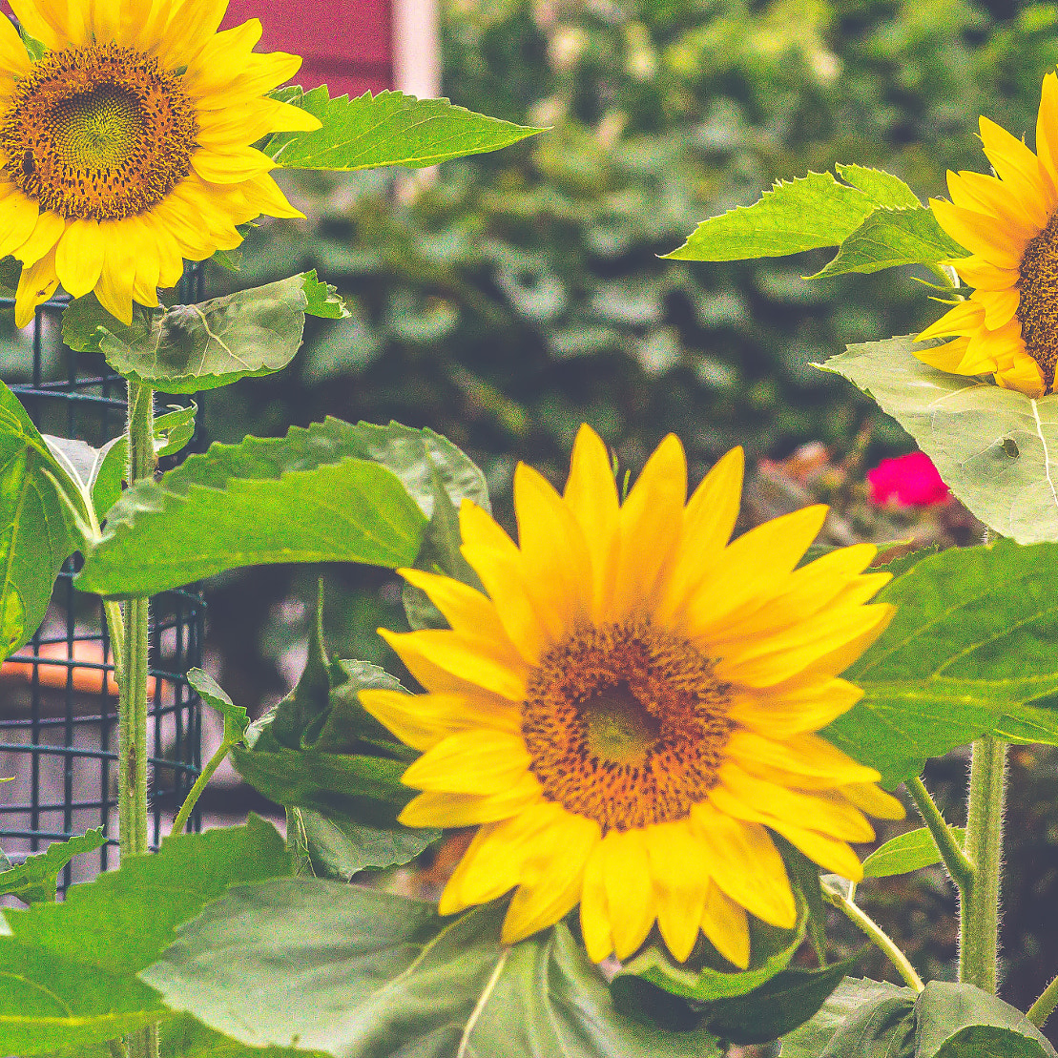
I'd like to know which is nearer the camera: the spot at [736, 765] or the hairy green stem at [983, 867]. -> spot at [736, 765]
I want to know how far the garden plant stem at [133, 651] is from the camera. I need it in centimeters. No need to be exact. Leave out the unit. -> 96
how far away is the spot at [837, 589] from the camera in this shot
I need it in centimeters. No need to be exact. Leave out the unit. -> 82
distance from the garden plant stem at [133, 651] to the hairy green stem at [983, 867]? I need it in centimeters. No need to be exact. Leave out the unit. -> 32
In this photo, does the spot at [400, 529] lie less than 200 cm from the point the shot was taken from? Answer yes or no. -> Yes.
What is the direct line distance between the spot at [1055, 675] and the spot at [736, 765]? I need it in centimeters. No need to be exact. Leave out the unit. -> 11
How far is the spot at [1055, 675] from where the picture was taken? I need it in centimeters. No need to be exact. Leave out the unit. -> 84
